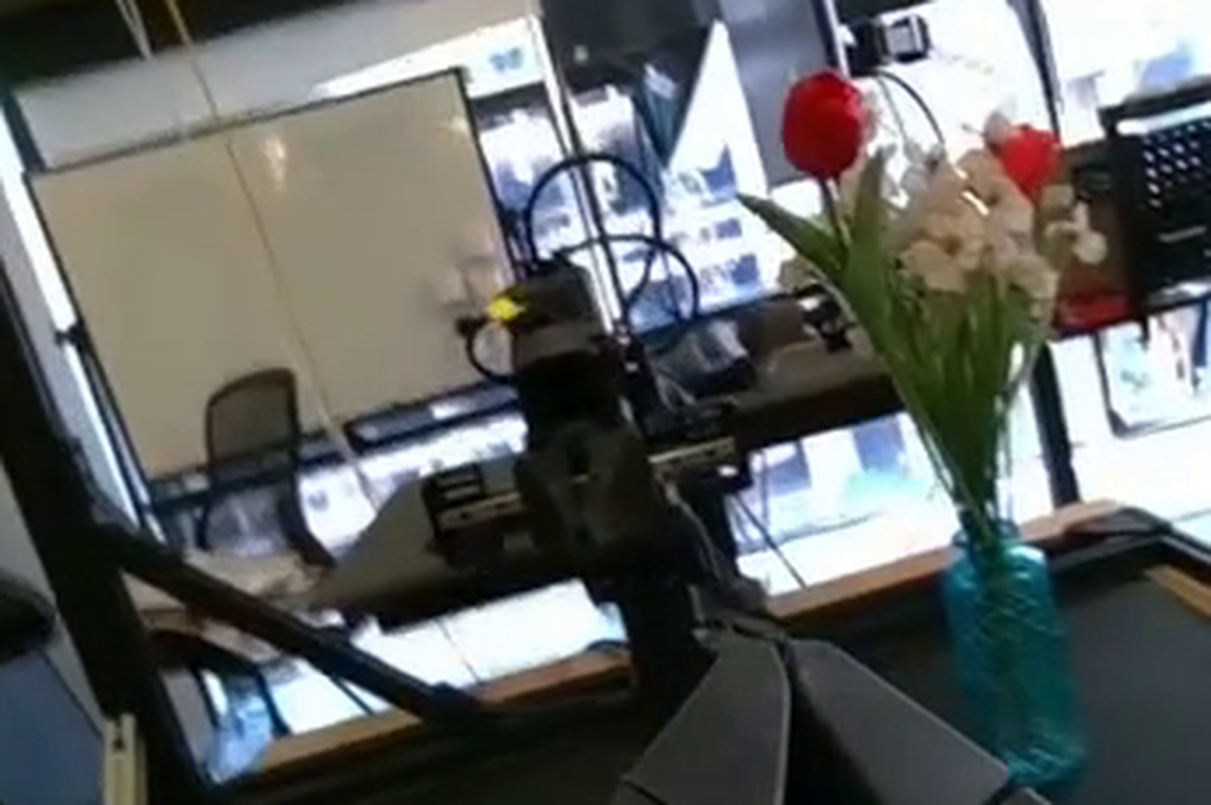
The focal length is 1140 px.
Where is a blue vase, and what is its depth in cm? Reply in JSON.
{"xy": [1009, 638], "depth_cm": 57.3}
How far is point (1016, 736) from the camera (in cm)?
58.5
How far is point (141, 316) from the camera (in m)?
3.029
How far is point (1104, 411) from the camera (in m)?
3.474
